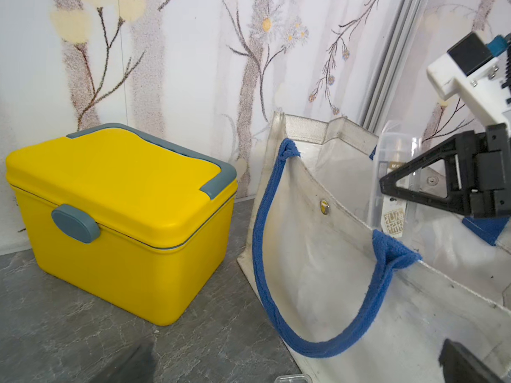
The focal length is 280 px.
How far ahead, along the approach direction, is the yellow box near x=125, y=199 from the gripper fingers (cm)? 18.1 cm
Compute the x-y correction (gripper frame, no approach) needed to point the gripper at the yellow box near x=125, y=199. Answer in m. left by 0.167 m, down by 0.044 m
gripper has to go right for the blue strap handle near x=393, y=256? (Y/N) Y
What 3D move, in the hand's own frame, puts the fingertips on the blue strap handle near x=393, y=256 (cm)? right by 6.4 cm, down by 3.4 cm, forward by 8.9 cm
